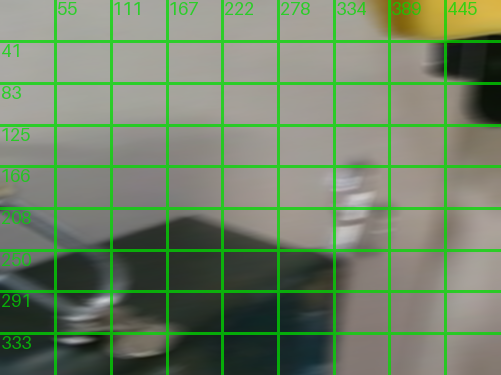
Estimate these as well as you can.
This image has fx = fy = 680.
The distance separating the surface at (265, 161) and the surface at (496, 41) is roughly 21.1 cm.
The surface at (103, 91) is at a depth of 28.3 cm.
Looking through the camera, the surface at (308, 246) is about 46.7 cm away.
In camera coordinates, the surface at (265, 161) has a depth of 39.6 cm.
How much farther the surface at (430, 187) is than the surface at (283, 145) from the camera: 24.8 cm.
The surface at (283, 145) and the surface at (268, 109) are 3.2 cm apart.
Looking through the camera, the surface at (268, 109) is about 38.7 cm away.
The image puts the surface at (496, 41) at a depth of 19.7 cm.
